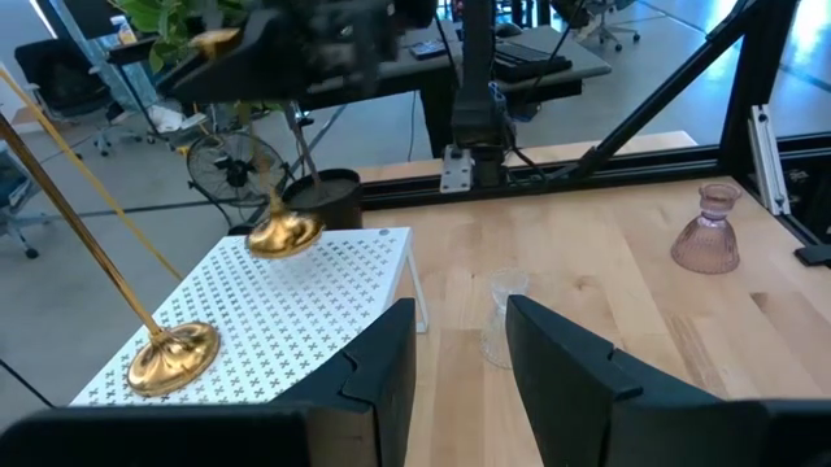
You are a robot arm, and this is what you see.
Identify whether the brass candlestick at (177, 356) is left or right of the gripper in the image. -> left
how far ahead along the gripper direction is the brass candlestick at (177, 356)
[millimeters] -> Estimated 160 mm.
